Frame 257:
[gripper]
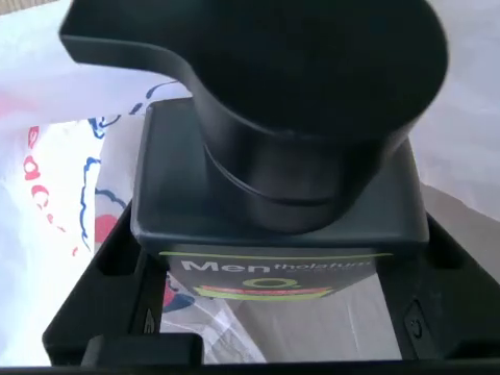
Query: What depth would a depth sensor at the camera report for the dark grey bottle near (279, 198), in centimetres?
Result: 5.7
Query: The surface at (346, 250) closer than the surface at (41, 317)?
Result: yes
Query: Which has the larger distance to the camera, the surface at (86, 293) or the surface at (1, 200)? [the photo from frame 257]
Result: surface at (1, 200)
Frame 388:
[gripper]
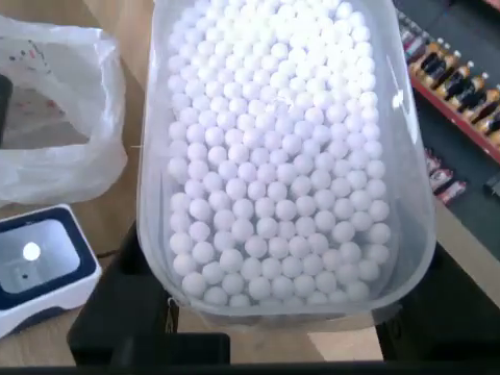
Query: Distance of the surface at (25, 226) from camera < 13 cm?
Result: no
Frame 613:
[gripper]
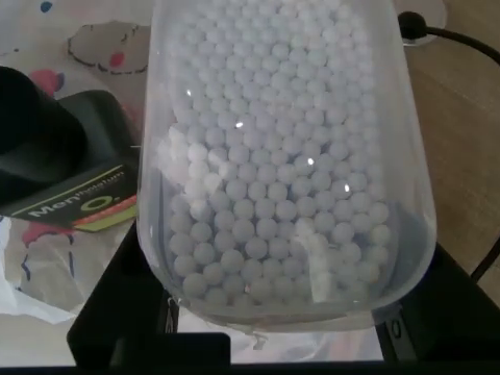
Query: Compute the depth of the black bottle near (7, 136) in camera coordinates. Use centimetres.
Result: 9.4
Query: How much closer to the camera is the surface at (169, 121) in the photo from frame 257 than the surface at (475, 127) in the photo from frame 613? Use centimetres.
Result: 17.7
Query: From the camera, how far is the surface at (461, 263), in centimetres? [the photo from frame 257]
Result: 8.2
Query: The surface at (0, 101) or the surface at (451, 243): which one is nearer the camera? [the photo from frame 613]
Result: surface at (0, 101)
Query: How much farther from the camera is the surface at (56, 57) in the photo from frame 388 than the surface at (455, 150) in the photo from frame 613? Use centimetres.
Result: 19.4
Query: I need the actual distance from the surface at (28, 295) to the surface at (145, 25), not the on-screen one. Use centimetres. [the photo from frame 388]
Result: 61.5
